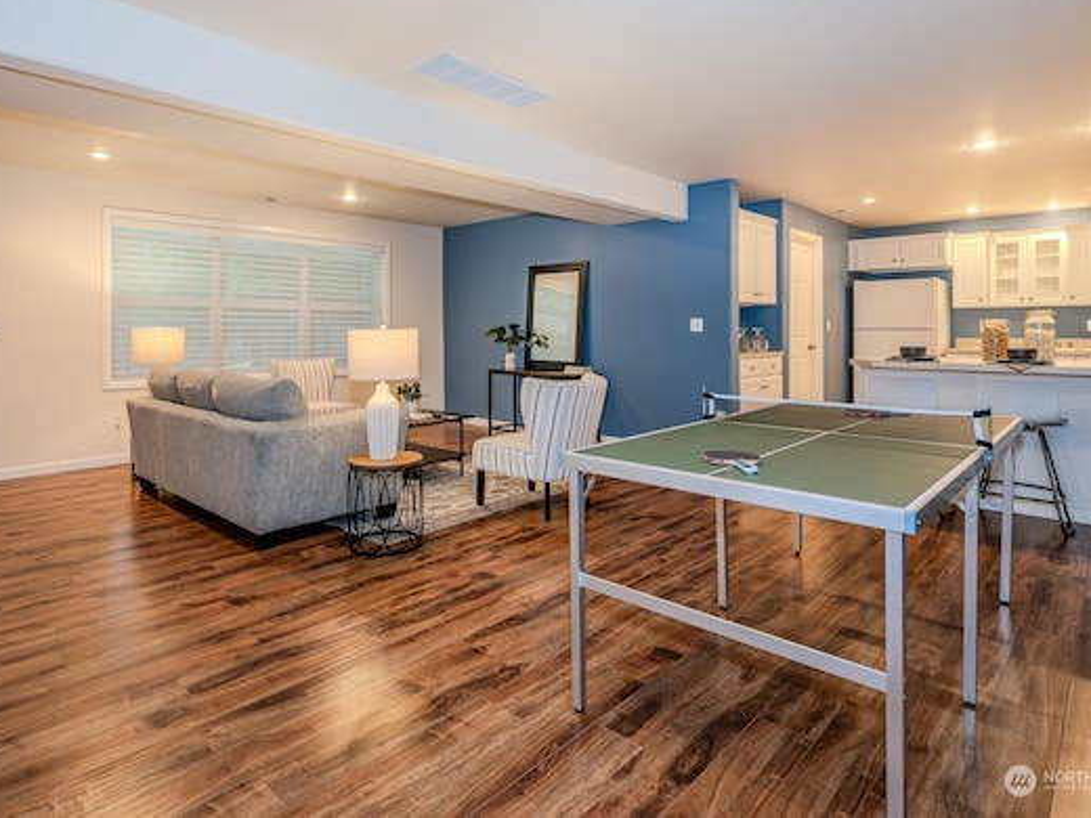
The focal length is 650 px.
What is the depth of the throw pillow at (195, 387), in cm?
414.1
